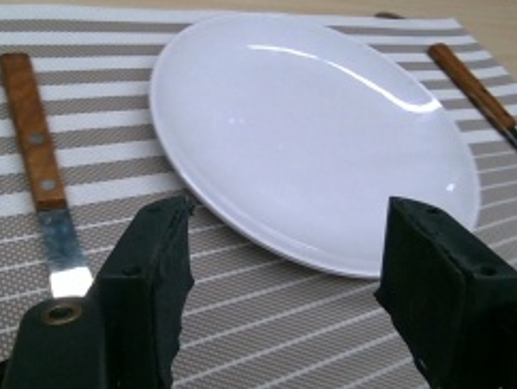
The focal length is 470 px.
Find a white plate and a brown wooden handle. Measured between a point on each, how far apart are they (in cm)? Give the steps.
White plate: pixel (304, 131), depth ≈ 27.9 cm
Brown wooden handle: pixel (18, 78), depth ≈ 23.0 cm
Difference across the image ≈ 14.9 cm
Depth difference = 27.9 - 23.0 = 4.9 cm
Distance = √(difference across the image² + depth difference²) = √(14.9² + 4.9²) = 15.7 cm
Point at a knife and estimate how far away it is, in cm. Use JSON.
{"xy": [69, 270], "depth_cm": 18.6}
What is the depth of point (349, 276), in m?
0.210
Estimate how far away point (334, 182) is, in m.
0.261
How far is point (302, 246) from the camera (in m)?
0.215
